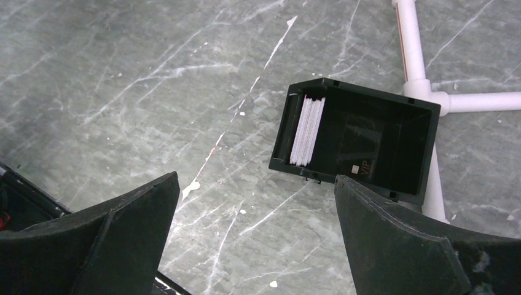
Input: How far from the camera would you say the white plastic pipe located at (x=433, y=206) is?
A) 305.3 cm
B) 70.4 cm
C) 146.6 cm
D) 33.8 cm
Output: D
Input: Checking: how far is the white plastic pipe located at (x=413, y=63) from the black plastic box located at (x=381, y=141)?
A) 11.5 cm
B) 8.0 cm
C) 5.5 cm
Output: A
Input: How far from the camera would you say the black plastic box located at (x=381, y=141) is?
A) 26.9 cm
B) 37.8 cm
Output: B
